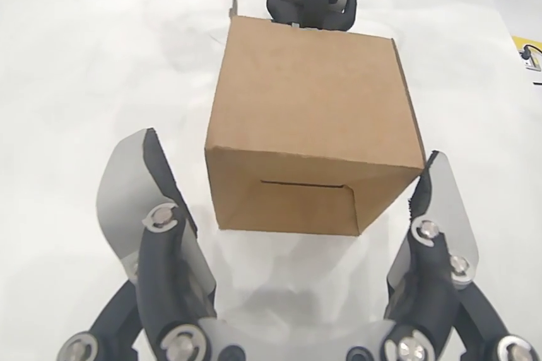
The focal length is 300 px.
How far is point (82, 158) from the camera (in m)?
0.178
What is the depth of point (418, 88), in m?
0.261
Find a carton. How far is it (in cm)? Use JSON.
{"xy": [310, 107], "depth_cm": 11.5}
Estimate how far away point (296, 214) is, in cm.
14.7
